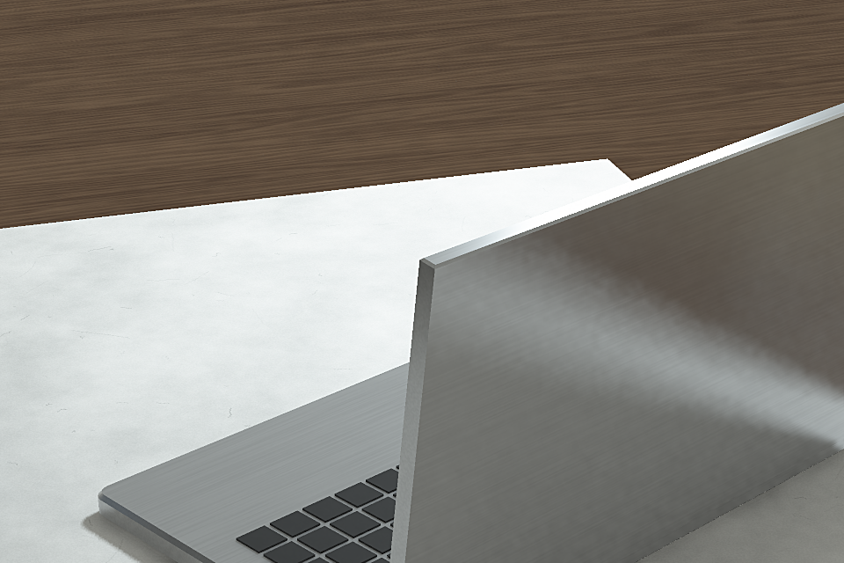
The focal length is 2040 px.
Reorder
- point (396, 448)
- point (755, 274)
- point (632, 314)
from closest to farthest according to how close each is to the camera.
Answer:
point (632, 314) → point (755, 274) → point (396, 448)

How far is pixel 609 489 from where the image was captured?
2.807ft

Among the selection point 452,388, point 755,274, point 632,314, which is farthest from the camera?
point 755,274

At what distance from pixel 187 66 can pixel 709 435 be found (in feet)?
11.98

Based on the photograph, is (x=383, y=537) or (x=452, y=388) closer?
(x=452, y=388)

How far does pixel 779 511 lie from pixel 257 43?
3758mm

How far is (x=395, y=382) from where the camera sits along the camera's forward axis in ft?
3.42

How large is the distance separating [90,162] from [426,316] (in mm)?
3238

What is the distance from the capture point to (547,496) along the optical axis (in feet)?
2.71

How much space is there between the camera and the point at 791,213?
0.86 metres

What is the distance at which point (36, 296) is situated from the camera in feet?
3.87

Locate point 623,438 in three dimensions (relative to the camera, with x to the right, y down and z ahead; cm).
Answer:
(8.4, 6.5, 84.6)

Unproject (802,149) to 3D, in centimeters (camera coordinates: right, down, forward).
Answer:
(15.8, -5.5, 84.8)

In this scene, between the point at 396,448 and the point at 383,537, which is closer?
the point at 383,537

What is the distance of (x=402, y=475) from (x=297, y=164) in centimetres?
312.7

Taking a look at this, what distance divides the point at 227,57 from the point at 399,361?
348.0cm

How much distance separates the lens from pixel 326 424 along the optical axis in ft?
3.28

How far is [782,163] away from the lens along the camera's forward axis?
842mm

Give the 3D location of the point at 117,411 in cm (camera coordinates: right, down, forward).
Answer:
(-15.5, 6.6, 104.3)

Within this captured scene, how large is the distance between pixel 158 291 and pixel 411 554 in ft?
1.46

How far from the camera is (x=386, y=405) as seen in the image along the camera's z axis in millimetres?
1019

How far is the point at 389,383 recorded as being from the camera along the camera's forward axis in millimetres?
1042
